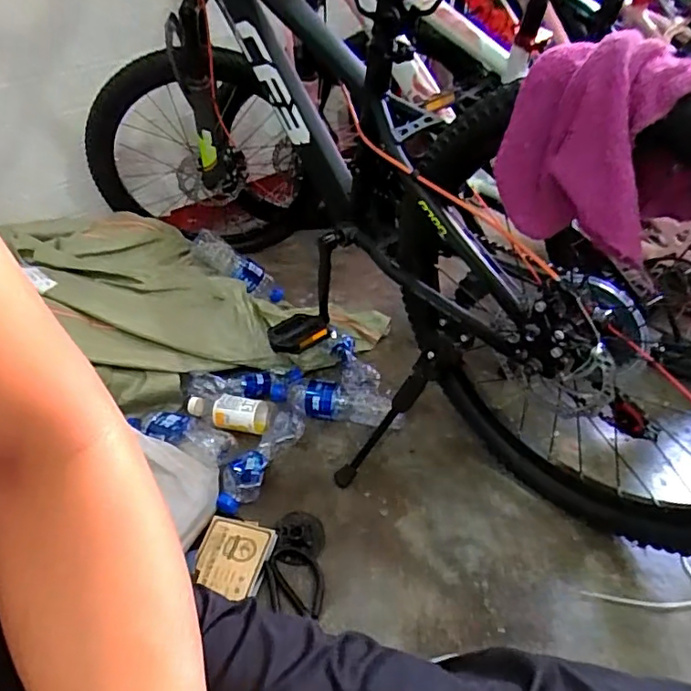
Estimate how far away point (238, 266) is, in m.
1.16
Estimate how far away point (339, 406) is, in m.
0.89
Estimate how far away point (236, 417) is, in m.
0.89
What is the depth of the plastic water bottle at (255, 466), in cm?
84.7
